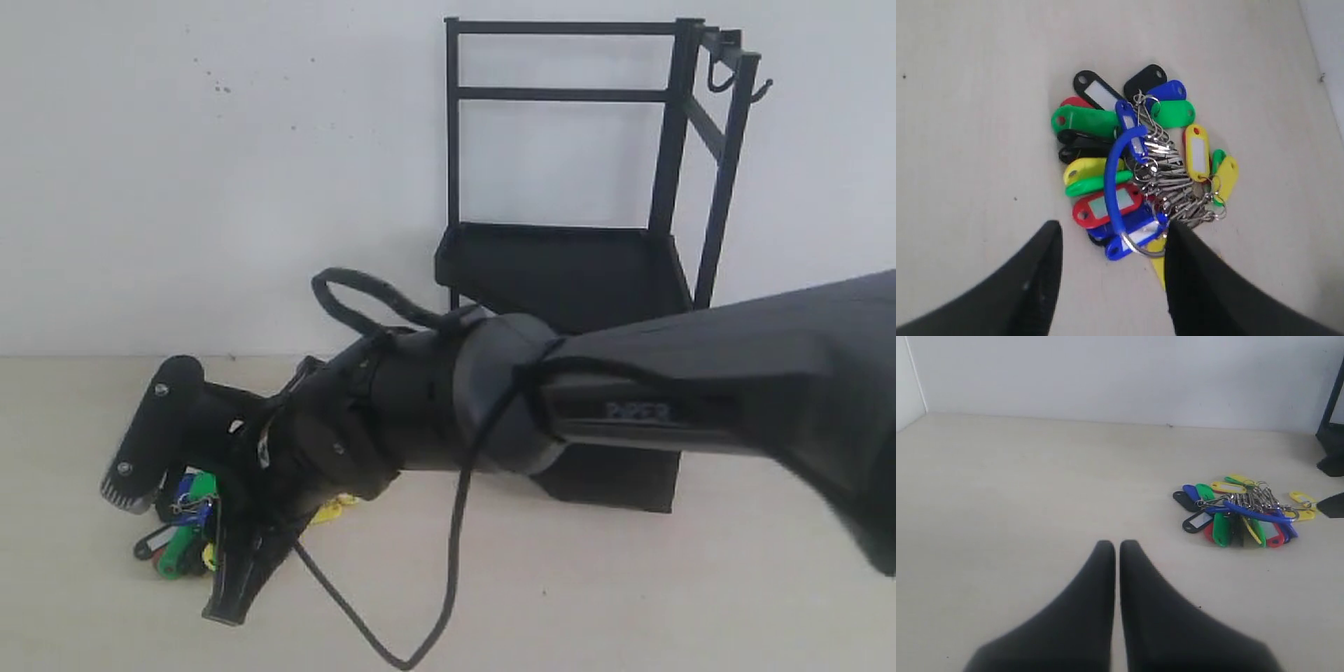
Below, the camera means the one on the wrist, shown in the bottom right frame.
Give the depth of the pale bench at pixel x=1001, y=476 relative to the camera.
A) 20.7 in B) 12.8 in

A

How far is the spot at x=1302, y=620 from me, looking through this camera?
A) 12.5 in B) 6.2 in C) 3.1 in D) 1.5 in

A

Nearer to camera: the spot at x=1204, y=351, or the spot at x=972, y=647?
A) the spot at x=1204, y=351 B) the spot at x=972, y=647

B

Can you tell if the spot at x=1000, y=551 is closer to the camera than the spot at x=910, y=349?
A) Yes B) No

A

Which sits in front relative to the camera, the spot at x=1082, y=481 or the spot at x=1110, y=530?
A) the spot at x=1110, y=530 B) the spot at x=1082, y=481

A

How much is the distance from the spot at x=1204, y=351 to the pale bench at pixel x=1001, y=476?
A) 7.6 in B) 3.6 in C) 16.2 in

C

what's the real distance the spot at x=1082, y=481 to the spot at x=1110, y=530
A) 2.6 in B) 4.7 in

B

